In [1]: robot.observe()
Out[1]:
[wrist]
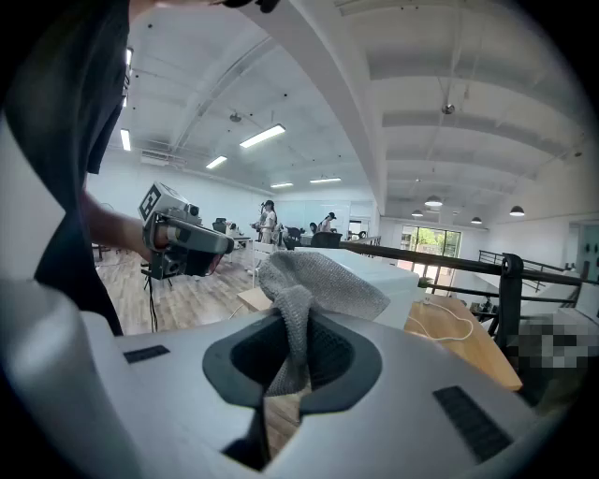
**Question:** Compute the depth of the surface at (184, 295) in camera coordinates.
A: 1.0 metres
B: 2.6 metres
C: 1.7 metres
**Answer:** C: 1.7 metres

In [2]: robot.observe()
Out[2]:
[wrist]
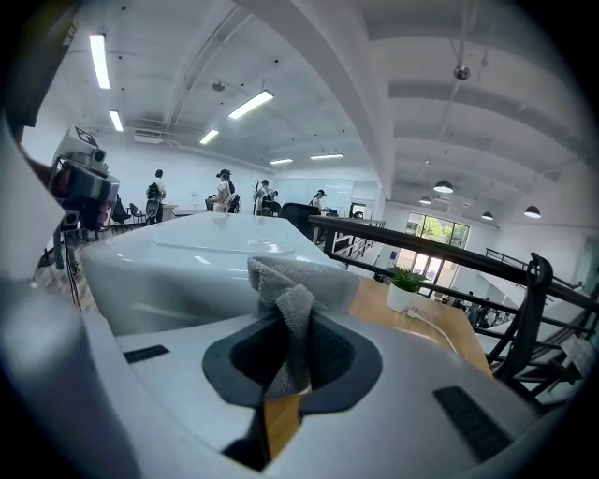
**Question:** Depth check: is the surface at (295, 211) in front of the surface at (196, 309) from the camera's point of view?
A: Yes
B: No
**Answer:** B: No

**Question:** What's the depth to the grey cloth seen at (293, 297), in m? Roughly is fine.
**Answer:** 0.1 metres

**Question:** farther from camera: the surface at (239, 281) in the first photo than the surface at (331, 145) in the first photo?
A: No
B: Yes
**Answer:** A: No

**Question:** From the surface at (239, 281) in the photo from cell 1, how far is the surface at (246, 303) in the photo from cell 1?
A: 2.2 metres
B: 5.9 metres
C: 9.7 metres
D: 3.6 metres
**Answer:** A: 2.2 metres

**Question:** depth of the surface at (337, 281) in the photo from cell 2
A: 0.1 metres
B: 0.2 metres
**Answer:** A: 0.1 metres

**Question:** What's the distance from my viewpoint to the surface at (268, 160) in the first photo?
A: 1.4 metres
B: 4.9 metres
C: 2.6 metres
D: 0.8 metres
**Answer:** B: 4.9 metres

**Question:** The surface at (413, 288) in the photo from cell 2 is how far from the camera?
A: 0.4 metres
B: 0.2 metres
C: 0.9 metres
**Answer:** A: 0.4 metres

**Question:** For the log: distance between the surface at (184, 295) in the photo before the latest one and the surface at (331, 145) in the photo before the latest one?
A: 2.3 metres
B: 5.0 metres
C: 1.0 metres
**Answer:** B: 5.0 metres

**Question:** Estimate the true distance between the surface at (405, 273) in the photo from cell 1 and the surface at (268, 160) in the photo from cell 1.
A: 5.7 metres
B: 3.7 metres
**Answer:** A: 5.7 metres

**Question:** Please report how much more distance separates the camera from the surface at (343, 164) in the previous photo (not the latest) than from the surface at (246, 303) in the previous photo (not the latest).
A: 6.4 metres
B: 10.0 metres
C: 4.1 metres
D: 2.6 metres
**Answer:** C: 4.1 metres

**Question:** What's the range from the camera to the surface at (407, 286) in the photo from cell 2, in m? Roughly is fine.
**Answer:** 0.4 metres

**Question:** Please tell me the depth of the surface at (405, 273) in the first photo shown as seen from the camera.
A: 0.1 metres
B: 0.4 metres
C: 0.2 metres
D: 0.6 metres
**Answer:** B: 0.4 metres

